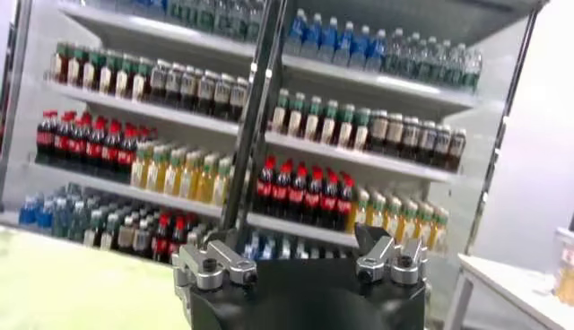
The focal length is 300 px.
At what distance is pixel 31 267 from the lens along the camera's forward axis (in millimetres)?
382

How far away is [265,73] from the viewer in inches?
45.02

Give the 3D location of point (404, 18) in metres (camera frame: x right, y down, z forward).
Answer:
(0.482, -0.636, 1.250)

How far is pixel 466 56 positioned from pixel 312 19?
66.7cm

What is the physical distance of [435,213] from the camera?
1.253m

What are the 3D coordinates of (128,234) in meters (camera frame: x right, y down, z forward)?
(-0.563, 0.229, 1.030)

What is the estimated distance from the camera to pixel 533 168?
1.836m

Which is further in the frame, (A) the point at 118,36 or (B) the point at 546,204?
(B) the point at 546,204

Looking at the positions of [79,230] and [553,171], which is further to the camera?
[553,171]

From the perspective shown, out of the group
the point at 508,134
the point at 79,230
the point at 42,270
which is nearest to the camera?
the point at 42,270

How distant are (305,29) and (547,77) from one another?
153.3cm

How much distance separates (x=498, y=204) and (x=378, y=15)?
4.741ft

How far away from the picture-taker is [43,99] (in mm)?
1311

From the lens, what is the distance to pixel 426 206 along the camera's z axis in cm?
126.0

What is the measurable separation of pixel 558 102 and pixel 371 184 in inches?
54.24

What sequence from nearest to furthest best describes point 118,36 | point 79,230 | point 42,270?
point 42,270
point 79,230
point 118,36

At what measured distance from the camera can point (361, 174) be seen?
1322 mm

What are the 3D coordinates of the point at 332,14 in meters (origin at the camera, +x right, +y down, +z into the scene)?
(0.179, -0.656, 1.262)

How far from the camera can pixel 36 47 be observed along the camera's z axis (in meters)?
1.238

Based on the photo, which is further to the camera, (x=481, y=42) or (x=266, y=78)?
(x=481, y=42)

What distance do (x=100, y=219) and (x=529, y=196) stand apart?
2353 millimetres

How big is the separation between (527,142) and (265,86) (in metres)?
1.697

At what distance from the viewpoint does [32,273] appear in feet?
1.226
